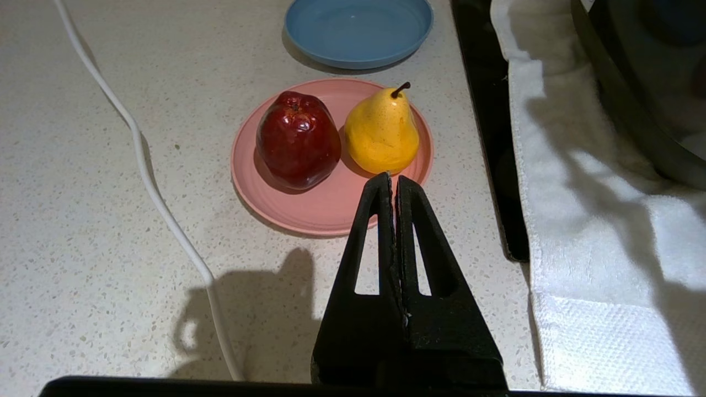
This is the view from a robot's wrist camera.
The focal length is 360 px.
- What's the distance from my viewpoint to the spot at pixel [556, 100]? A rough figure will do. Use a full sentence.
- Relative to the camera, the spot at pixel [556, 100] sits at a depth of 41 cm.
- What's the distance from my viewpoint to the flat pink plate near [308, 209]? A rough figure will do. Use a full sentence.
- Relative to the camera, the flat pink plate near [308, 209] sits at a depth of 34 cm.
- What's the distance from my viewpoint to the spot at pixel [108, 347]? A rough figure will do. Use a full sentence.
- Relative to the camera, the spot at pixel [108, 347] sits at a depth of 29 cm.
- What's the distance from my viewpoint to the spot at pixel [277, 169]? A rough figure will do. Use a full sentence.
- Relative to the camera, the spot at pixel [277, 169] sits at a depth of 31 cm.
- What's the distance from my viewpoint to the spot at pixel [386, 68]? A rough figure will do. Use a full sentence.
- Relative to the camera, the spot at pixel [386, 68] sits at a depth of 46 cm.
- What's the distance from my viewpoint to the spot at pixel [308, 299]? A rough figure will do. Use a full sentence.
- Relative to the camera, the spot at pixel [308, 299] sits at a depth of 30 cm.
